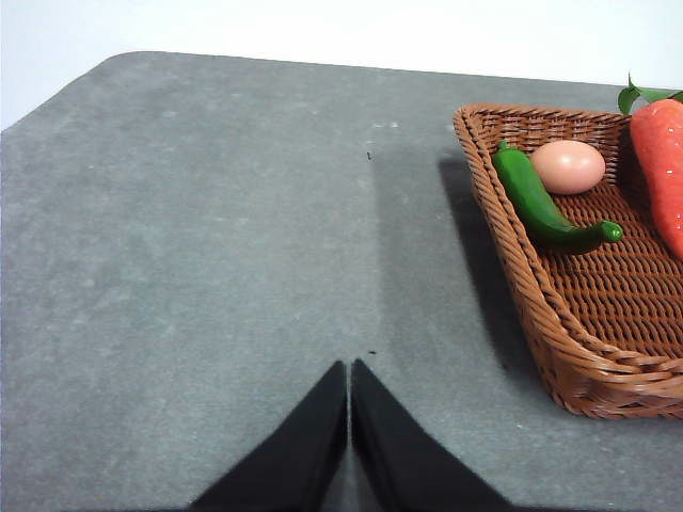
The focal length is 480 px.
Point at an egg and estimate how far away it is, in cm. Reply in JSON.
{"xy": [570, 165], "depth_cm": 37.8}
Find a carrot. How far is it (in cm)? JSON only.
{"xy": [657, 122], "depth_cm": 37.2}
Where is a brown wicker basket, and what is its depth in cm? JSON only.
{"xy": [601, 312], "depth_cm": 29.0}
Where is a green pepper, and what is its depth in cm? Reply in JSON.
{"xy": [549, 228], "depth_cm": 32.6}
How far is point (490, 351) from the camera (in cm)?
27.3
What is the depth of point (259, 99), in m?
0.554
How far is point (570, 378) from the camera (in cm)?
21.8
